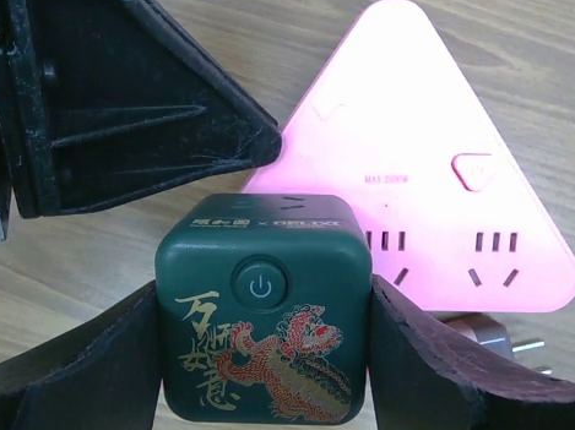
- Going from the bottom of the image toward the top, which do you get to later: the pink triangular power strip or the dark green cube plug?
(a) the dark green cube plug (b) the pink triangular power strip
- (b)
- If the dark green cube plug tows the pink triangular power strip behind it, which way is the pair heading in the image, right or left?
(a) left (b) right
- (a)
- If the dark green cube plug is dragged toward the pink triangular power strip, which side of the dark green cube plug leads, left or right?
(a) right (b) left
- (a)
